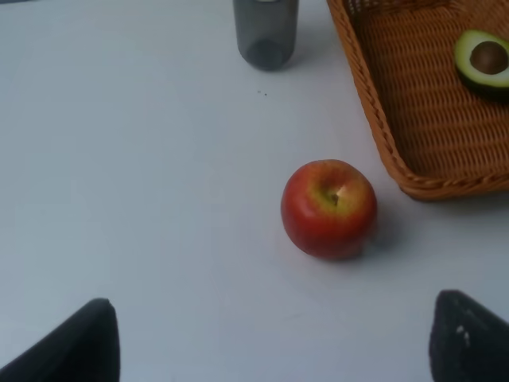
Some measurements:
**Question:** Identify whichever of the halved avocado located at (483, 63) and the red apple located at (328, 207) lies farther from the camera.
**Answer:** Looks like the halved avocado.

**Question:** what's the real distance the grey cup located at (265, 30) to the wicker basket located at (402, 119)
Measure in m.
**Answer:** 0.163 m or so.

